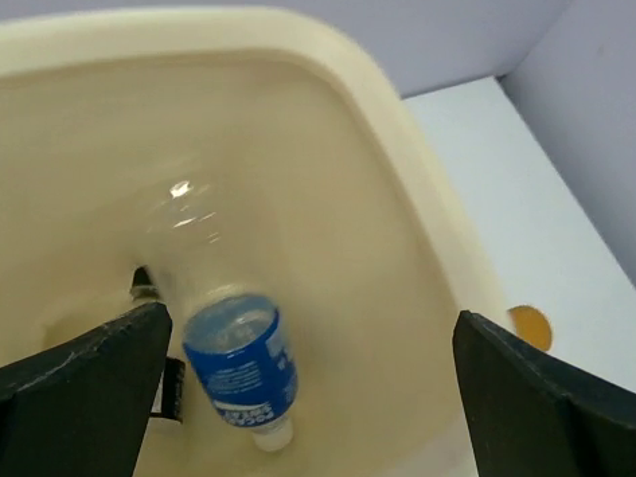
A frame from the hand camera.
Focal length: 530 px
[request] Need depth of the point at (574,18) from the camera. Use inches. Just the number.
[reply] 22.8
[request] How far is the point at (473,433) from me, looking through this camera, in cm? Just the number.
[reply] 12.6
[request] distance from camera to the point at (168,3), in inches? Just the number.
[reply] 13.2
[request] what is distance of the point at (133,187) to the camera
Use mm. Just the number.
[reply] 293
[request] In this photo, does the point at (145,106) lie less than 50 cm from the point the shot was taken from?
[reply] Yes
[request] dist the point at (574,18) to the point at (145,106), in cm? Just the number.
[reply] 52.6
